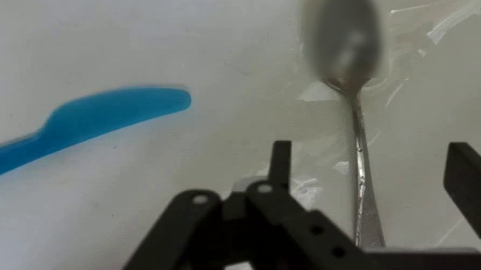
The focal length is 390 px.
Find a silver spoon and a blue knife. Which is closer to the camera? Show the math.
Silver spoon: at (350, 62), depth ≈ 24.4 cm
Blue knife: at (83, 119), depth ≈ 21.8 cm
Depths: 21.8 < 24.4
Closer: blue knife
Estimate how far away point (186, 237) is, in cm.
9.7
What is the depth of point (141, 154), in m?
0.23
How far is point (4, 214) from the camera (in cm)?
21.8
